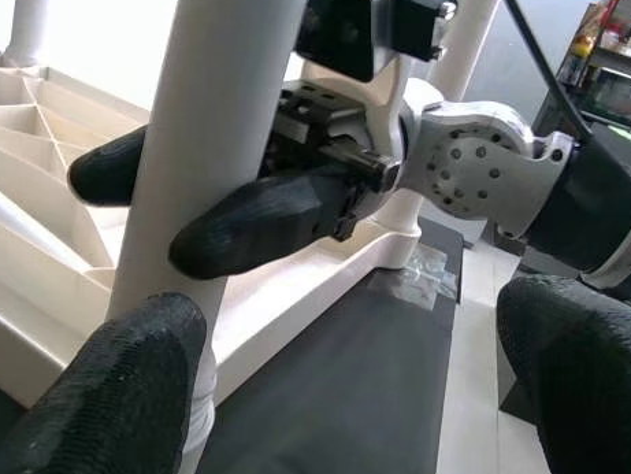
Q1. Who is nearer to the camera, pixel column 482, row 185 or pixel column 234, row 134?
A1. Pixel column 234, row 134 is the nearer one.

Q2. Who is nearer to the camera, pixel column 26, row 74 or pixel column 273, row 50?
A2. Pixel column 273, row 50 is the nearer one.

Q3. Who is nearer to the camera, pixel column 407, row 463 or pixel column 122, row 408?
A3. Pixel column 122, row 408 is the nearer one.

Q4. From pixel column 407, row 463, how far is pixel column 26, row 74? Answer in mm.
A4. Somewhere around 457 millimeters.

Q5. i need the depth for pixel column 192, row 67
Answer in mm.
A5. It's 149 millimeters away.

